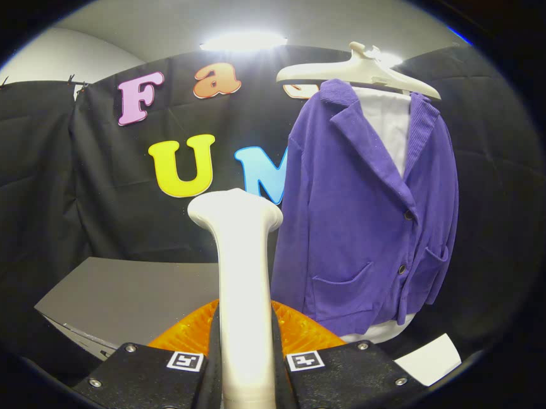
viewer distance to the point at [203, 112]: 32.7 in
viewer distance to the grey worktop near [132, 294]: 12.3 in
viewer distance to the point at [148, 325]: 9.6 in
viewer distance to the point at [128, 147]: 29.7 in
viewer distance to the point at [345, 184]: 12.7 in
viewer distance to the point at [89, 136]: 25.5 in
